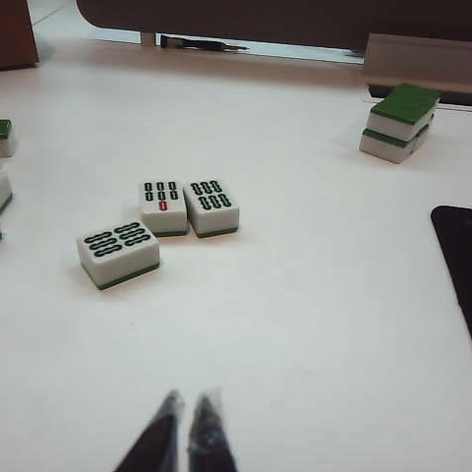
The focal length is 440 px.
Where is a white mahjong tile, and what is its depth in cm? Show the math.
Position in the image: (120, 253)
Opposite edges: (82, 266), (155, 238)
Apparent size = sqrt((155 - 82)**2 + (266 - 238)**2) = 78 px
Actual size ~ 4.8 cm
Depth = focal length * actual size / apparent size = 440 * 4.8 / 78 = 27.1 cm
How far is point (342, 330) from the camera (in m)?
0.27
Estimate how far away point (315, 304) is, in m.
0.28
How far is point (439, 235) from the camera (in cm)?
34.8
